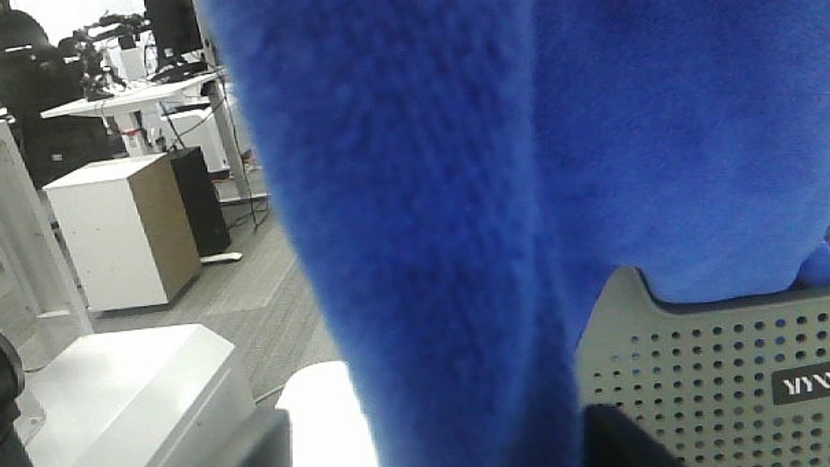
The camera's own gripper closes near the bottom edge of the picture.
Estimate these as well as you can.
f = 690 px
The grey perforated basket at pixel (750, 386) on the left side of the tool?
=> no
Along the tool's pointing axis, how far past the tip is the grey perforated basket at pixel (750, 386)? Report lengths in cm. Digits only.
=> 20.0
